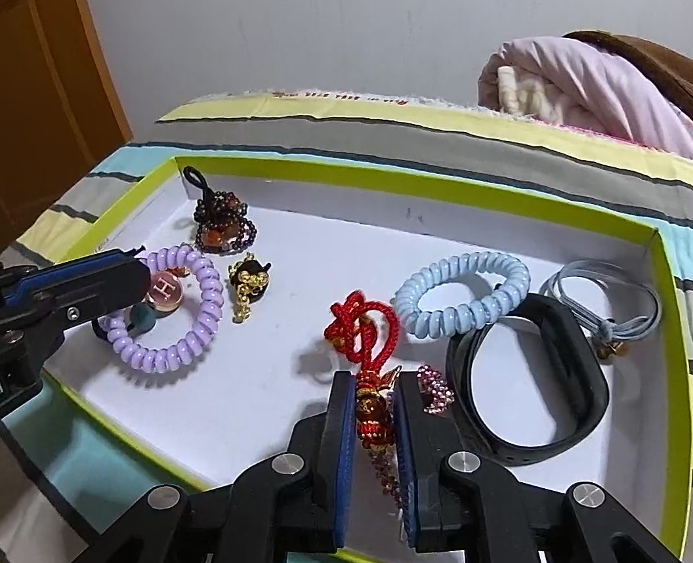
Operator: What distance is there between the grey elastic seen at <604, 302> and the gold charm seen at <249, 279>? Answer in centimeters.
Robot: Measured point to point, the grey elastic seen at <604, 302> and the gold charm seen at <249, 279> are 15.8 cm apart.
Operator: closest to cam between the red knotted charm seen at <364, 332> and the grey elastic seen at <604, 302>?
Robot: Between the red knotted charm seen at <364, 332> and the grey elastic seen at <604, 302>, the one more in the foreground is the red knotted charm.
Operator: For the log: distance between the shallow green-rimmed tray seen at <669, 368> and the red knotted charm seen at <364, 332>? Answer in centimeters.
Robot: The 3D distance between the shallow green-rimmed tray seen at <669, 368> and the red knotted charm seen at <364, 332> comes to 11.0 cm.
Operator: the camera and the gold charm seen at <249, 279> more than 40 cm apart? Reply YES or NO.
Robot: NO.
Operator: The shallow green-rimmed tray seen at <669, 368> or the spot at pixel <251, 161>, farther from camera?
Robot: Comparing how far the shallow green-rimmed tray seen at <669, 368> and the spot at pixel <251, 161> are from the camera, the farther is the spot at pixel <251, 161>.
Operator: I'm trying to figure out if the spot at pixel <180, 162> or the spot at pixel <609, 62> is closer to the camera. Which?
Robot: Of the two, the spot at pixel <180, 162> and the spot at pixel <609, 62>, the one nearest the camera is the spot at pixel <180, 162>.
